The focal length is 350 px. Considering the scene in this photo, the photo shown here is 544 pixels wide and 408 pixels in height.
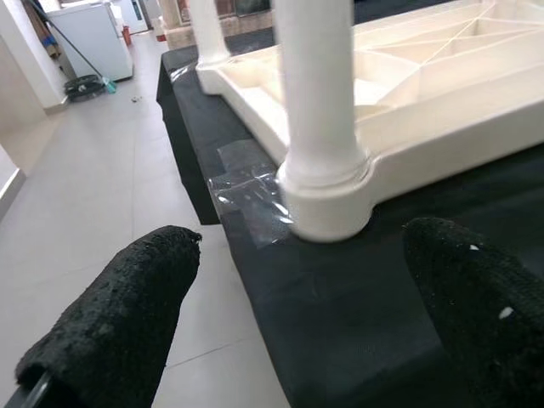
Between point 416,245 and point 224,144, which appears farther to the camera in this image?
point 224,144

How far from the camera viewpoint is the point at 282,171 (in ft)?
0.704

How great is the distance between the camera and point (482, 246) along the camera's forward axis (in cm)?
7.4

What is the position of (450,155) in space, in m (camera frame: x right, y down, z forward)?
(0.109, -0.031, 0.217)

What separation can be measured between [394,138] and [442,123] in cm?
3.1

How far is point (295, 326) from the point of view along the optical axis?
0.532ft

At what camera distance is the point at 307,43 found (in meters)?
0.156

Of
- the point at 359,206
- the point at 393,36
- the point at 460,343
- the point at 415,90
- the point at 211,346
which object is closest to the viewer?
the point at 460,343

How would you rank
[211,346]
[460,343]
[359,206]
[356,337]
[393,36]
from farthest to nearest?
[211,346] > [393,36] > [359,206] > [356,337] > [460,343]

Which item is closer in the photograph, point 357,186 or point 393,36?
point 357,186

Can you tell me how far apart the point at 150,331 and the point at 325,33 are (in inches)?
5.49

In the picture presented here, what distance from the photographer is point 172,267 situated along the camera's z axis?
0.276 feet

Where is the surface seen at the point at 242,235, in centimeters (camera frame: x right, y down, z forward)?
(-2.0, 1.9, 22.2)

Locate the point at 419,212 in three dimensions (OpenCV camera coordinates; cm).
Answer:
(8.6, 0.4, 20.7)

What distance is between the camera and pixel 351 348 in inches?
5.85

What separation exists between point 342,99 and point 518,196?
0.123m

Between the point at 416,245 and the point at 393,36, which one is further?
the point at 393,36

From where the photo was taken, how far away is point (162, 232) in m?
0.092

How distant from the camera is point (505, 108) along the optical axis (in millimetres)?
217

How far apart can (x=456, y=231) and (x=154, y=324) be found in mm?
71

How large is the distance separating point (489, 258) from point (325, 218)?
0.127 meters

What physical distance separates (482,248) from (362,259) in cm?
11.5

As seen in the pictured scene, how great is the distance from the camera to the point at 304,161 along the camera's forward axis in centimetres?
19.5
